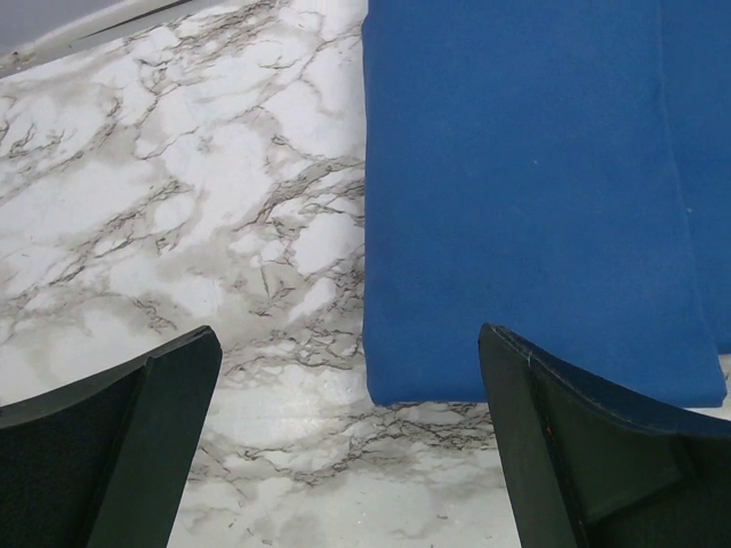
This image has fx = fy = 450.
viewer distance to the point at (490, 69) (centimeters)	25.9
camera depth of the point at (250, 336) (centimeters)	31.3
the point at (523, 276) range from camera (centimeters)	23.0
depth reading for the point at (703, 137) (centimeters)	24.3
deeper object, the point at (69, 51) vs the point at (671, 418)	point at (69, 51)
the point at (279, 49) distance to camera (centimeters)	37.3
